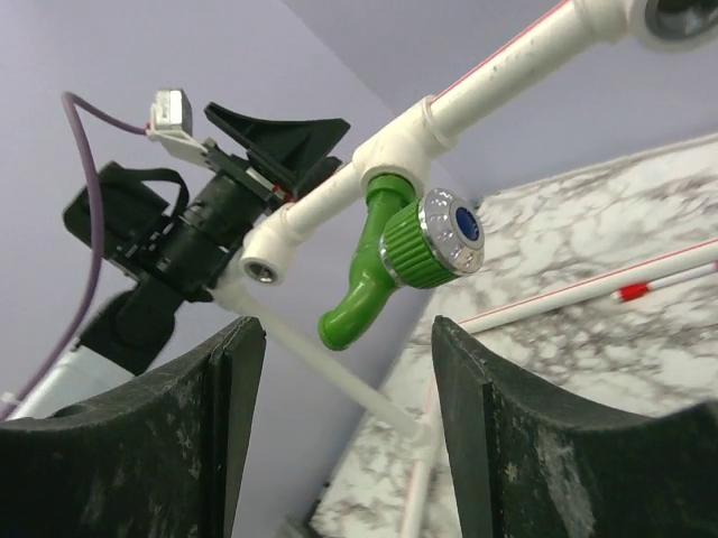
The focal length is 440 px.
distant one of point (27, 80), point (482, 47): point (482, 47)
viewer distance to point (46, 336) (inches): 22.2
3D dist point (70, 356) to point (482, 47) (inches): 26.4
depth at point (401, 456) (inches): 25.5
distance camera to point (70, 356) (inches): 13.1
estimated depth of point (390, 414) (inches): 22.0
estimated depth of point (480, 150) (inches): 34.0
